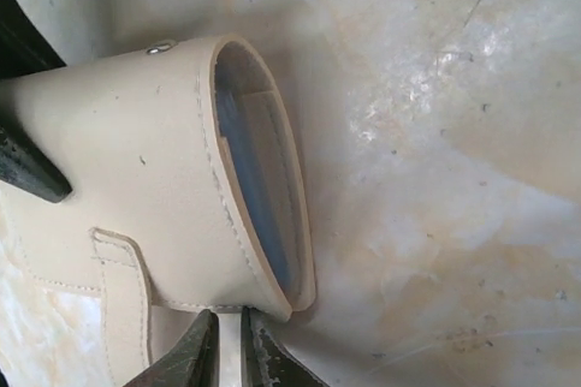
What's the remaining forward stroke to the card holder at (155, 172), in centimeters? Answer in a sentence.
Counting only the direction the gripper points, the card holder at (155, 172) is ahead of the jaw tips by 1.1 centimeters.

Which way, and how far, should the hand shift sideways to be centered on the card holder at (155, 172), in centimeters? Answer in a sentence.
To line the gripper up with the card holder at (155, 172), it needs to move 1.7 centimeters to the left.

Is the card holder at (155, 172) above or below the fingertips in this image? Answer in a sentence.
In the image, the card holder at (155, 172) is above the fingertips.

